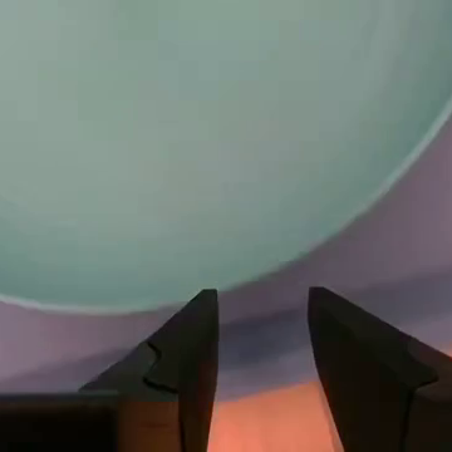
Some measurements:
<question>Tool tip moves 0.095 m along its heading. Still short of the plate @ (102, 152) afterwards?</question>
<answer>no</answer>
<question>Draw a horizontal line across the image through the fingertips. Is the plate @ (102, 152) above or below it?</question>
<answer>above</answer>
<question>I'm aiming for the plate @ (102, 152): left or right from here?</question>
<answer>left</answer>
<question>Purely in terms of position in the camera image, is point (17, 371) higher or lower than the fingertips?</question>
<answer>lower</answer>
